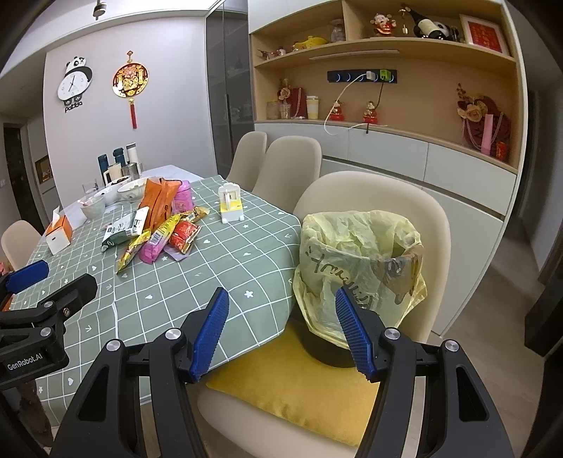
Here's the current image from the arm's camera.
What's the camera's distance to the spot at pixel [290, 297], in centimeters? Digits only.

36.4

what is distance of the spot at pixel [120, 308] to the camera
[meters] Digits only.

0.284

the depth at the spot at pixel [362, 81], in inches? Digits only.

39.5

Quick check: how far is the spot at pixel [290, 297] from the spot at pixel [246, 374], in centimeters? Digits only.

22.2

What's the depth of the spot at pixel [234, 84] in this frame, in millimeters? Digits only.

1503

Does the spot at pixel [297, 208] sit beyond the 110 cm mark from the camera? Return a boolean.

false

